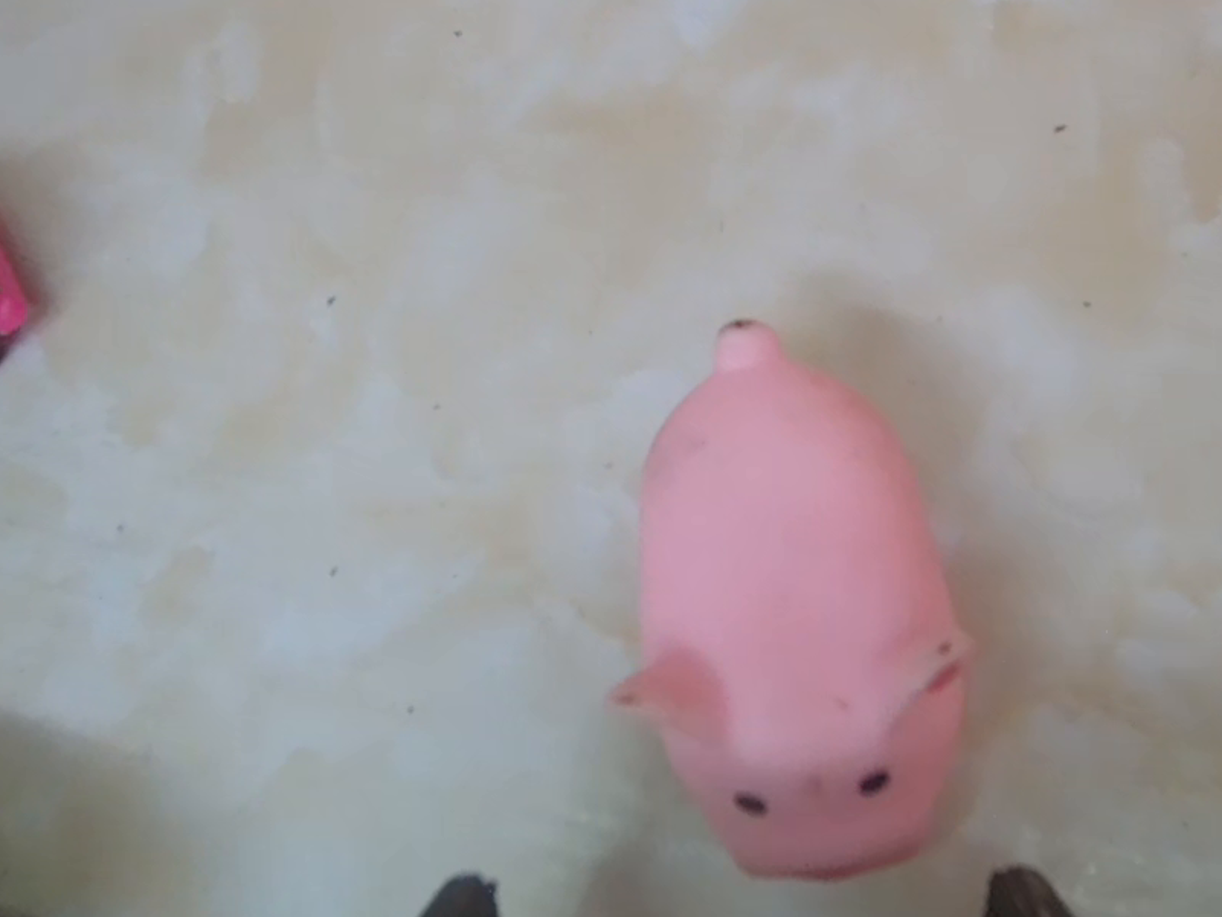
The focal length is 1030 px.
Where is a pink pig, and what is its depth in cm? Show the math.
Pixel: (798, 681)
Edges: (641, 582), (957, 626)
Size in pixels = sqrt((957 - 641)**2 + (626 - 582)**2) = 319 px
Real size ~ 3.0 cm
Distance from the camera = focal length * real size / size in pixels = 1030 * 3.0 / 319 = 9.7 cm
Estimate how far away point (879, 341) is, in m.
0.128
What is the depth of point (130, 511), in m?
0.138
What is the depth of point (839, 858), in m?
0.094
